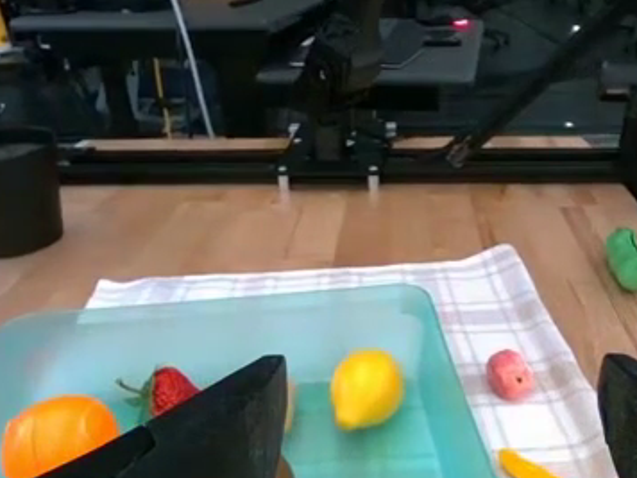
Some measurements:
If an object at the centre and the orange near x=58, y=434 were listed from left to right, would the orange near x=58, y=434 be listed after or before the centre object?
A) after
B) before
Answer:
B
Which side of the orange near x=58, y=434 needs a block so the lemon can't slide sideways into it, right or left, from the camera's view?
A) left
B) right
Answer:
B
